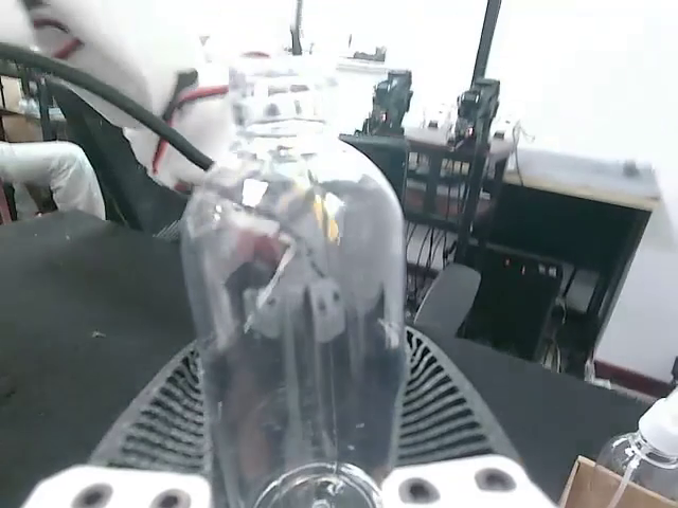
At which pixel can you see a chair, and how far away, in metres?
(451, 296), 0.790 metres

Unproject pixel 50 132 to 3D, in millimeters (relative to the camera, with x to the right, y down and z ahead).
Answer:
(-1183, -486, 2024)

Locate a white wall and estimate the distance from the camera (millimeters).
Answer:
[593, 65], 1267 millimeters

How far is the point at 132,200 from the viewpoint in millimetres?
718

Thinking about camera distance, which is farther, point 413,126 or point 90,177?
point 90,177

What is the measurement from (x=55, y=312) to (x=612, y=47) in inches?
53.83

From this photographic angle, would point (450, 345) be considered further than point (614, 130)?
No

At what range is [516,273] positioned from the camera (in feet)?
4.716

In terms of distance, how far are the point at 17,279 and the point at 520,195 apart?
1269 mm

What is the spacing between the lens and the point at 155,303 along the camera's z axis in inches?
21.23

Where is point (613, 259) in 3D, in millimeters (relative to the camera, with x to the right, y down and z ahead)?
(788, 32, 1355)

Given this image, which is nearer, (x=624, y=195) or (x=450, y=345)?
(x=450, y=345)

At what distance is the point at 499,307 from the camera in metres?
1.495

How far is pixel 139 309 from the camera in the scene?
52.6 centimetres

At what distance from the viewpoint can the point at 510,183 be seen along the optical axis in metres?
1.391

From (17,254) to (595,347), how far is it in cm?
147.0

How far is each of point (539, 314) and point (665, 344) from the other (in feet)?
1.066

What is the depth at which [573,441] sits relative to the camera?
15.74 inches

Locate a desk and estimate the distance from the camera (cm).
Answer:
(572,175), 130.9 cm

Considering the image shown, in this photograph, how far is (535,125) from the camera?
1.389 metres
